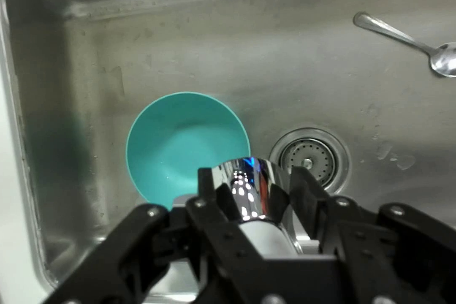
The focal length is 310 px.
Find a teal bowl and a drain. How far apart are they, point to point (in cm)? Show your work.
Teal bowl: pixel (187, 134), depth ~ 47.0 cm
Drain: pixel (309, 149), depth ~ 45.8 cm
Difference in the image plane ~ 18.2 cm
Depth difference = 47.0 - 45.8 = 1.2 cm
Total distance = sqrt(difference in the image plane**2 + depth difference**2) = sqrt(18.2**2 + 1.2**2) = 18.2 cm
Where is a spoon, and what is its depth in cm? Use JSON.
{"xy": [444, 55], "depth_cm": 40.5}
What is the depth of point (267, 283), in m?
0.075
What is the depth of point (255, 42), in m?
0.443
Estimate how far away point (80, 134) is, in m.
0.485
